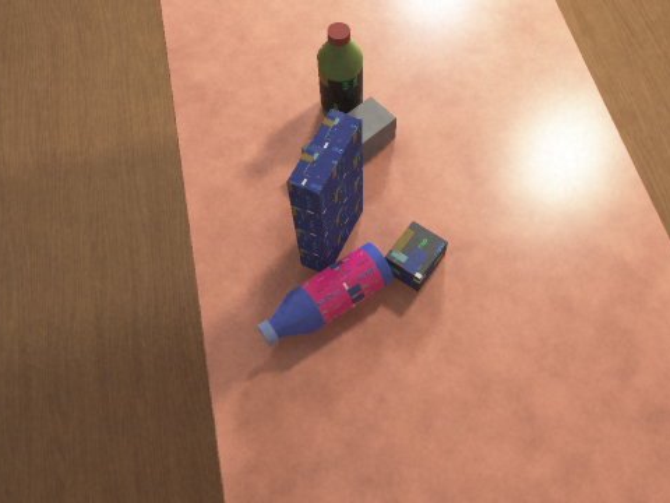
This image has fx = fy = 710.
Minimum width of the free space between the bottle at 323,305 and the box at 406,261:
0.2 inches
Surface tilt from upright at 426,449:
90°
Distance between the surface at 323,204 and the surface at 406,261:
6.5 inches
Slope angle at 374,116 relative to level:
0°
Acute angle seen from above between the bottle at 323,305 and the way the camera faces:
60°
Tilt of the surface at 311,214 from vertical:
0°
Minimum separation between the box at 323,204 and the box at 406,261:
2.5 inches
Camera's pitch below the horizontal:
63°
